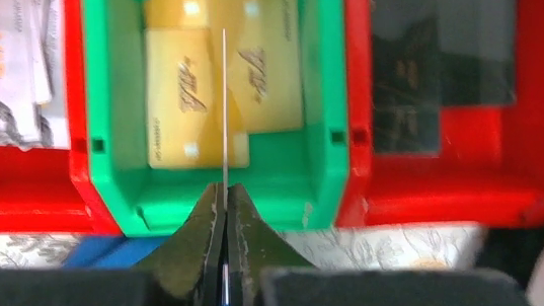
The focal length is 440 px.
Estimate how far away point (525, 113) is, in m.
0.245
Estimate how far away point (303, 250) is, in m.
0.284
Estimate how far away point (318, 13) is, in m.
0.203
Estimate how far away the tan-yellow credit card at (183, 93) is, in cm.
27.1
